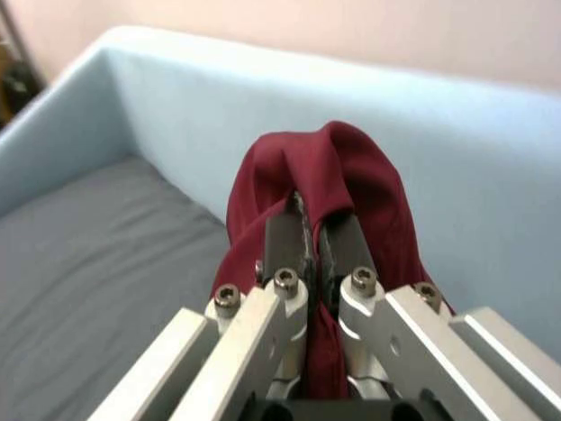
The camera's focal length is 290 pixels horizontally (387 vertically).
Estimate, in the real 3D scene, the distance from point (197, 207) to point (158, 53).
About 35.7 cm, straight-line.

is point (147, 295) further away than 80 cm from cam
no

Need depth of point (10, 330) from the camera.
It's about 63.2 cm away.

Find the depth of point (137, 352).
It's roughly 55.9 cm from the lens.

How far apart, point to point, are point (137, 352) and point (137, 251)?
They're about 25.0 cm apart.

